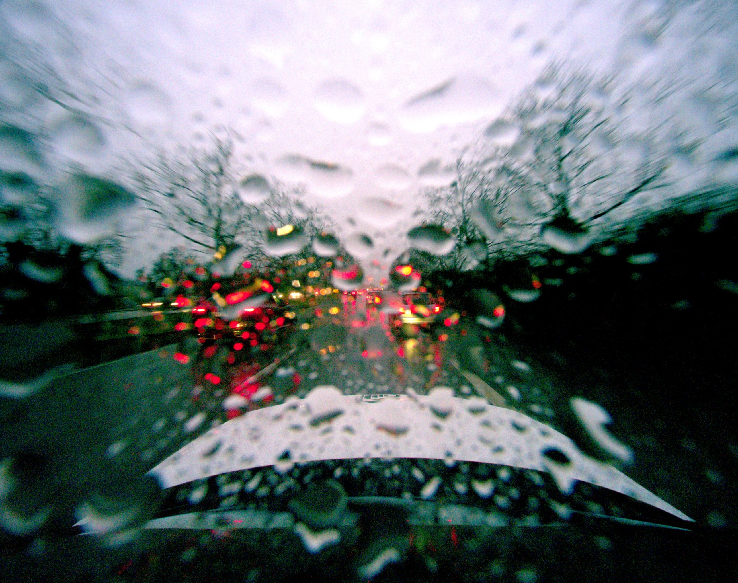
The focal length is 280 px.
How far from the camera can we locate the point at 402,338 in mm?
9229

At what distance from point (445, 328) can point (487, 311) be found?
305 inches

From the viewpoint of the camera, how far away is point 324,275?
54.2m

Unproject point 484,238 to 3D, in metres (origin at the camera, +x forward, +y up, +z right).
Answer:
(24.53, 4.53, 9.78)

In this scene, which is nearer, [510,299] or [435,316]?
[435,316]

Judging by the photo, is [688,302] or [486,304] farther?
[486,304]

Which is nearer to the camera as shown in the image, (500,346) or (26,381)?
(26,381)

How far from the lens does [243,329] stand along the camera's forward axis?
22.6 ft

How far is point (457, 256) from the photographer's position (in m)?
32.9

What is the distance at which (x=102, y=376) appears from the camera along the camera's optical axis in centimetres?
503

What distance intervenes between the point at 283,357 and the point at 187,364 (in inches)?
82.8

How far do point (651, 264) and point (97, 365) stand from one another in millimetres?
16223

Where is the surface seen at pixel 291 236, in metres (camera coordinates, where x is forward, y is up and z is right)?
(29.31, 5.59, -8.73)

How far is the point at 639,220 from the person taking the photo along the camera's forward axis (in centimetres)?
1073

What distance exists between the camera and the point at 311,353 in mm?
6760

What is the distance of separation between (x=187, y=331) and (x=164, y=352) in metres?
0.66

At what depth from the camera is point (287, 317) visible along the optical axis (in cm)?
1035

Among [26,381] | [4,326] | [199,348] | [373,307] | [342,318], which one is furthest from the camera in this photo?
[342,318]

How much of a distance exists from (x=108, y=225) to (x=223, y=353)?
11626 mm

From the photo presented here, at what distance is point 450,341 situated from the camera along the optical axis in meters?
9.29

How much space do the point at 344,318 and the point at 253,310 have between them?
1725 inches

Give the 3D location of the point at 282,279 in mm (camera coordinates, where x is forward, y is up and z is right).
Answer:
(29753, 1140, -9922)

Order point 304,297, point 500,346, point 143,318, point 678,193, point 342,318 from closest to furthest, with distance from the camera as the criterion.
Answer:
point 500,346 < point 678,193 < point 143,318 < point 342,318 < point 304,297
